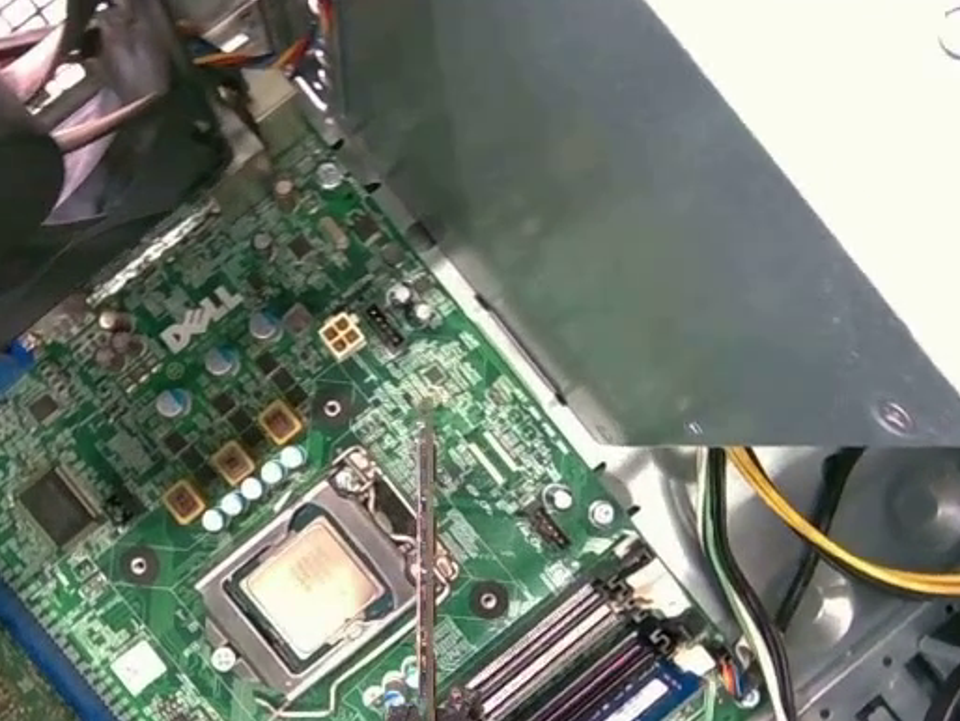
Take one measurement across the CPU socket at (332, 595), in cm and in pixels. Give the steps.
True span ≈ 4.6 cm
Endpoints: (269, 524), (372, 640)
Span in pixels = √((372 − 269)² + (640 − 524)²) = 155 px
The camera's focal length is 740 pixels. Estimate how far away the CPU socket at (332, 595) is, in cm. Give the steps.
Distance from the camera = focal length × true span ÷ span in pixels = 740 × 4.6 ÷ 155 = 22.0 cm
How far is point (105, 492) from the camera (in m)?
0.224
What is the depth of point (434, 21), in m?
0.133
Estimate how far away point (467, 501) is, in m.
0.226
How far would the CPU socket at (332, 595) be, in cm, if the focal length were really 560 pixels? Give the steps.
Distance from the camera = focal length × true span ÷ span in pixels = 560 × 4.6 ÷ 155 = 16.6 cm
